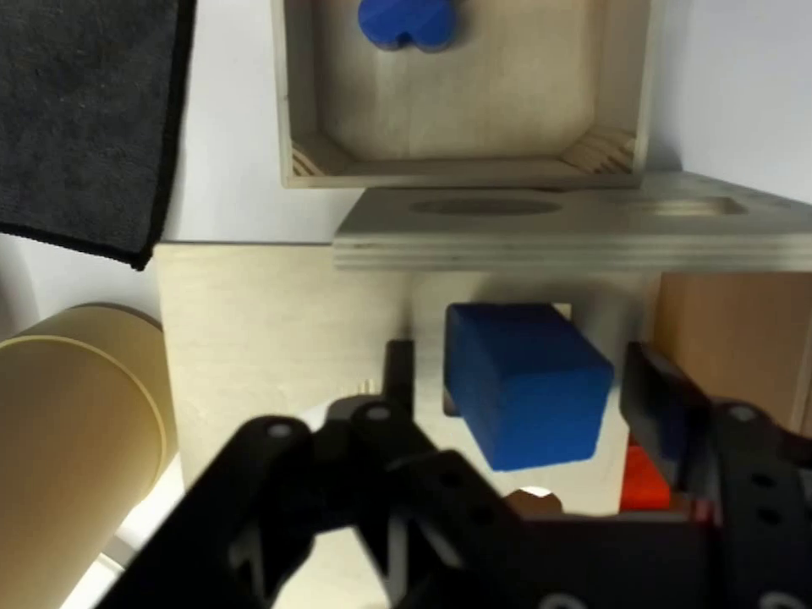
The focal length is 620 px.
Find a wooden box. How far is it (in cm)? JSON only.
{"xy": [517, 108], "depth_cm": 27.4}
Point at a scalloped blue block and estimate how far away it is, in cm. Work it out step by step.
Position in the image: (422, 28)
Endpoints: (359, 25), (456, 25)
Apparent size = 456 − 359 = 97 px
Physical size ≈ 3.5 cm
Distance from the camera = focal length × physical size ÷ apparent size = 620 × 3.5 ÷ 97 = 22.4 cm
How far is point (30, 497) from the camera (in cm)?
20.0
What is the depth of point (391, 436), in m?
0.114
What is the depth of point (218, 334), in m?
0.172
